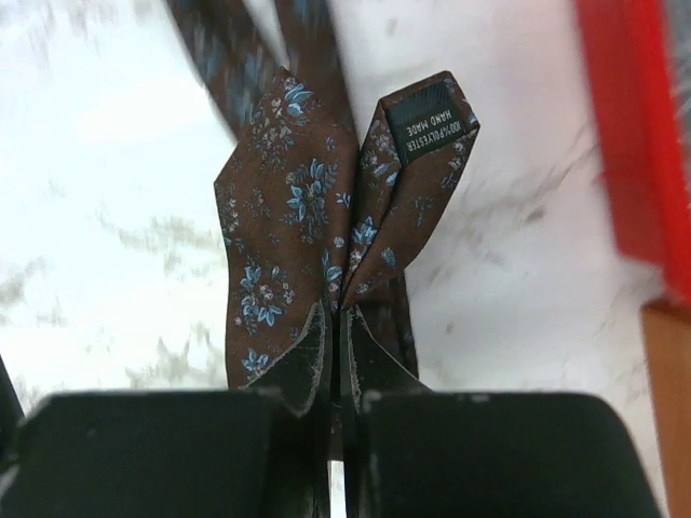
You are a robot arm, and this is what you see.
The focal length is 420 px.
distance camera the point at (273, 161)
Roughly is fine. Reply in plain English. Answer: The point at (273, 161) sits 0.16 metres from the camera.
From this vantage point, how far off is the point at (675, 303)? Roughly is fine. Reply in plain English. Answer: The distance between the lens and the point at (675, 303) is 0.28 metres.
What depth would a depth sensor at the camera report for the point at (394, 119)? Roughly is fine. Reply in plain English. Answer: The point at (394, 119) lies at roughly 0.13 metres from the camera.
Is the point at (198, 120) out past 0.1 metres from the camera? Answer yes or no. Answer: Yes.
